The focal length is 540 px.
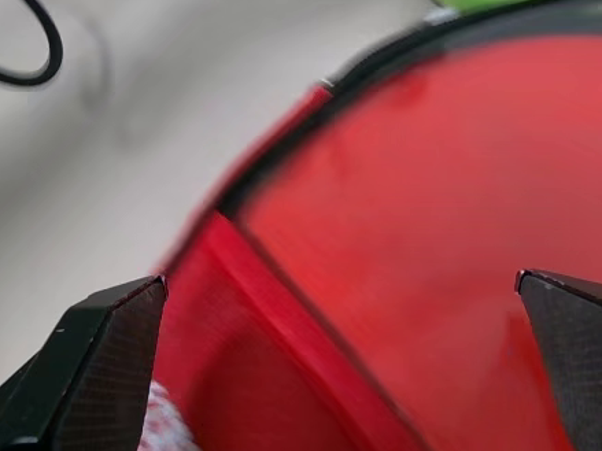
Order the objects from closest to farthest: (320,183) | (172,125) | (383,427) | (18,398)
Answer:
(18,398), (383,427), (320,183), (172,125)

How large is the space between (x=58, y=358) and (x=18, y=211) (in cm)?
16.8

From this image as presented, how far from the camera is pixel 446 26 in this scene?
17.2 cm

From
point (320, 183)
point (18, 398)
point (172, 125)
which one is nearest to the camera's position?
point (18, 398)

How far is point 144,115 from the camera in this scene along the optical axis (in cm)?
22.5

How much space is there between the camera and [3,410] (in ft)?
0.19

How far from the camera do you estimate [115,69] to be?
248 mm

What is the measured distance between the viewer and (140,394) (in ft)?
0.28

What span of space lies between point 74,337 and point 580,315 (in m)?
0.07

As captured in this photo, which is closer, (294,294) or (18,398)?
(18,398)

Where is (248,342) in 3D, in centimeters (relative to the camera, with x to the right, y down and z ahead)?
(-1.2, 2.6, 12.0)

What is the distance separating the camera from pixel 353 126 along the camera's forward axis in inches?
6.17

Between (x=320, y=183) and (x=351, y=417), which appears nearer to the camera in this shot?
(x=351, y=417)

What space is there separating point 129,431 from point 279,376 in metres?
0.04

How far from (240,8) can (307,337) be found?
18.5cm

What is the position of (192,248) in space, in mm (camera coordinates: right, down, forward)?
(-29, 6, 142)

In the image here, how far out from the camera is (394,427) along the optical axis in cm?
9.7

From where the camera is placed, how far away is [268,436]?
0.354ft

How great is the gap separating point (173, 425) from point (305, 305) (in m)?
0.04

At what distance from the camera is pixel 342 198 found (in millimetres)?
142

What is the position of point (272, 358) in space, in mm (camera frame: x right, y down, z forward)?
(-6, 29, 116)
